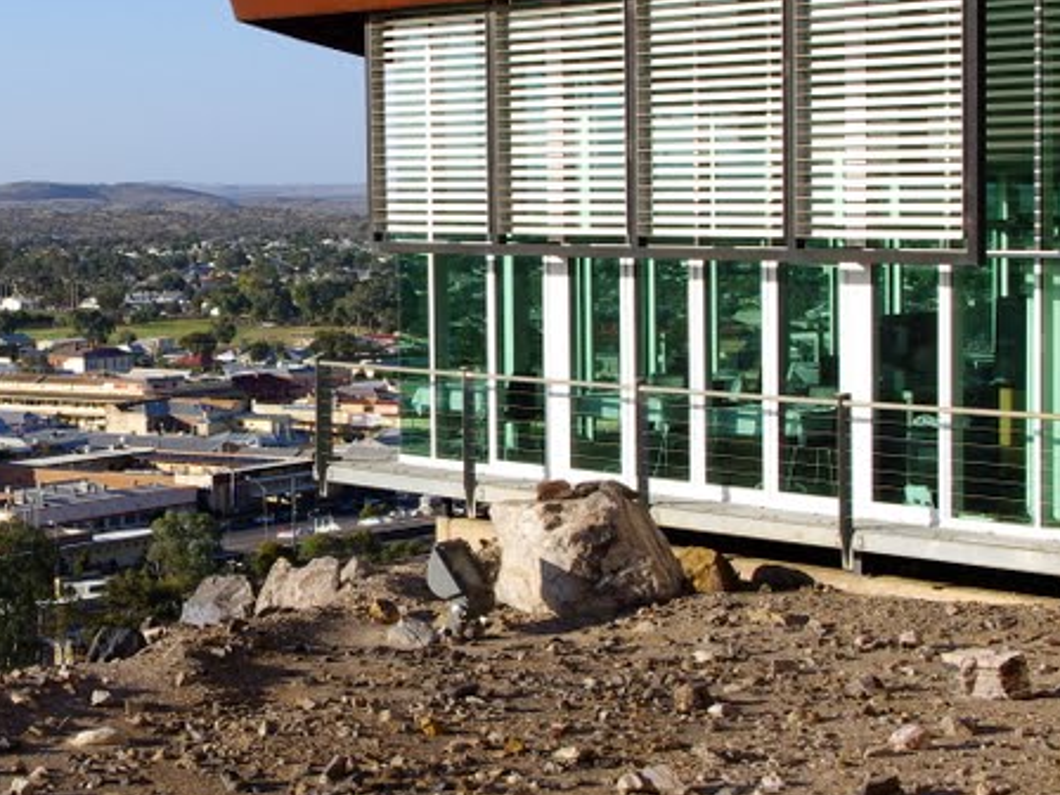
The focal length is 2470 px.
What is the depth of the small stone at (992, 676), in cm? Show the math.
Endpoints: (943, 661), (1028, 661)
Real size ≈ 31.2 cm
Size in pixels = 1028 - 943 = 85 px
Depth = focal length · real size / size in pixels = 2470 · 31.2 / 85 = 906.6 cm
